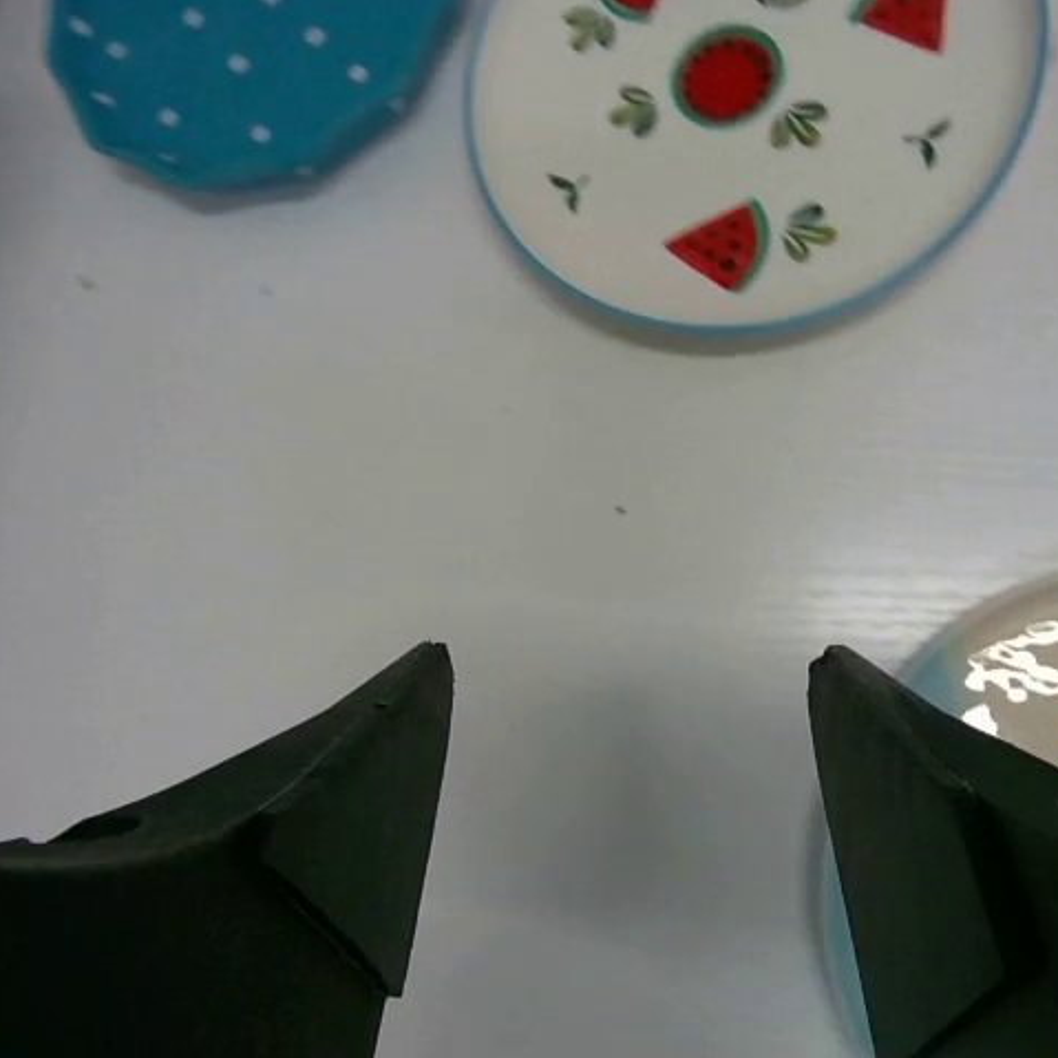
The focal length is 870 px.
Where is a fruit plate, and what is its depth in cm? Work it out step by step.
Location: (729, 164)
Opposite edges: (475, 164), (1010, 164)
Apparent size = 1010 - 475 = 535 px
Actual size ~ 19.2 cm
Distance from the camera = focal length * actual size / apparent size = 870 * 19.2 / 535 = 31.2 cm
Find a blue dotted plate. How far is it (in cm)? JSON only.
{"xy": [210, 91], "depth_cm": 36.6}
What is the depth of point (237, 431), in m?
0.350
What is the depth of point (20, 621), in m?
0.358
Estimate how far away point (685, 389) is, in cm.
31.2
